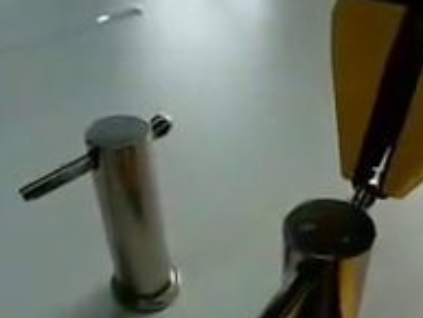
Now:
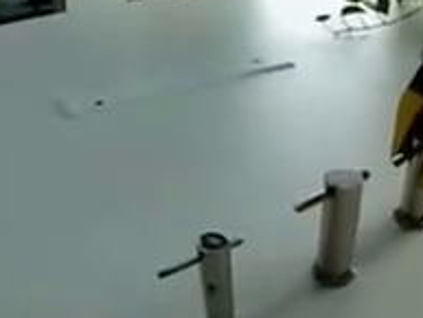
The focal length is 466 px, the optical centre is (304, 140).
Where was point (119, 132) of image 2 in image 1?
out of view
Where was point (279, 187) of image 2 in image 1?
hidden
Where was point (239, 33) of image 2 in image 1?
out of view
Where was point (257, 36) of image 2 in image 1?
out of view
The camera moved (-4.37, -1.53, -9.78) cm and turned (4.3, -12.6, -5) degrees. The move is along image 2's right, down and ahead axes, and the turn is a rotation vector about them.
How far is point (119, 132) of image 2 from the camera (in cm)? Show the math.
Match in image 1: out of view, so can't triangulate
Depth by eye ~ 40.0 cm
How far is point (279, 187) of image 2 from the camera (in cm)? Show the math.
Match in image 1: hidden, so can't triangulate
Depth by eye ~ 33.6 cm
